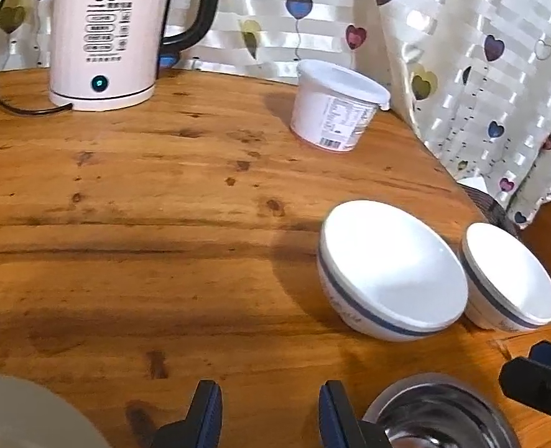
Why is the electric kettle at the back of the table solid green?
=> The electric kettle is not green; its body is a pale, whitish colour.
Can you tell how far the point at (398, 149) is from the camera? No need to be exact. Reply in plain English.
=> 551mm.
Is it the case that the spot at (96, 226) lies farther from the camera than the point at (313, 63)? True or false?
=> false
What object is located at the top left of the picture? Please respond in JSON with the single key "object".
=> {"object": "electric kettle"}
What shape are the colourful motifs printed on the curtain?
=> The colourful motifs are heart-shaped.
